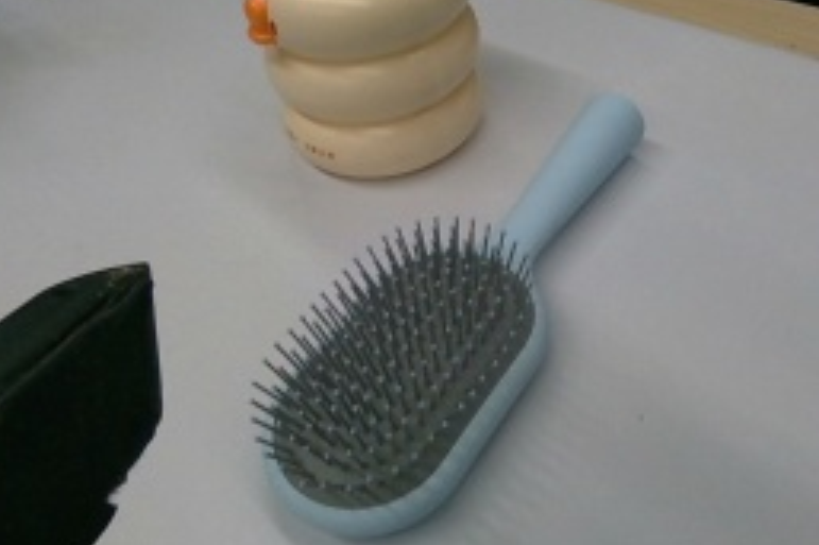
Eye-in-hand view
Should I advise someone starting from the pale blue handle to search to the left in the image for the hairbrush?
yes
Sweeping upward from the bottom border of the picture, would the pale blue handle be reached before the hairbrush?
no
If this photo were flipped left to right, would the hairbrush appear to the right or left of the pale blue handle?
right
